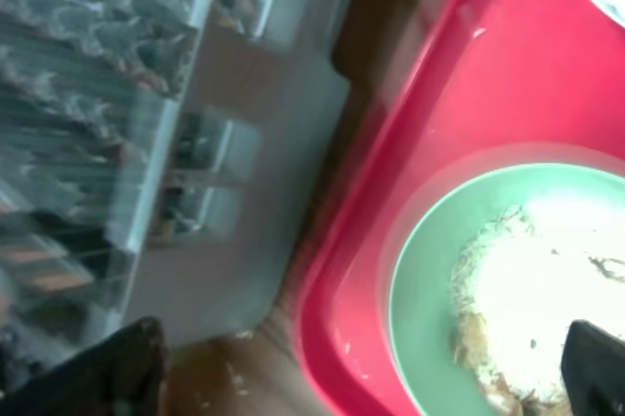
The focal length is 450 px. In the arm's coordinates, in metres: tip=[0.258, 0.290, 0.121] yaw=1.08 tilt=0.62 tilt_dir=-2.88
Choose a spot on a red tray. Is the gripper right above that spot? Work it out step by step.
Red tray: at (535, 73)
Going straight down, the gripper lands at: (486, 253)
Offset right in the image ≈ 0.022 m
Offset up in the image ≈ 0.084 m
Image right, in the arm's axes = (cos(yaw), sin(yaw)) = (cos(1.08), sin(1.08)) = (0.471, 0.882)
Image up, in the arm's axes = (-sin(yaw), cos(yaw)) = (-0.882, 0.471)
Move = offset right × image right + offset up × image up = 0.022 × (0.471, 0.882) + 0.084 × (-0.882, 0.471) = (-0.064, 0.059) m
New position = tip + move = (0.258, 0.290) + (-0.064, 0.059) = (0.194, 0.349) m
Distance to move = √((-0.064)² + 0.059²) = 0.087 m
Lined up (within 0.02 m)? 0.087 ≥ 0.02, so no
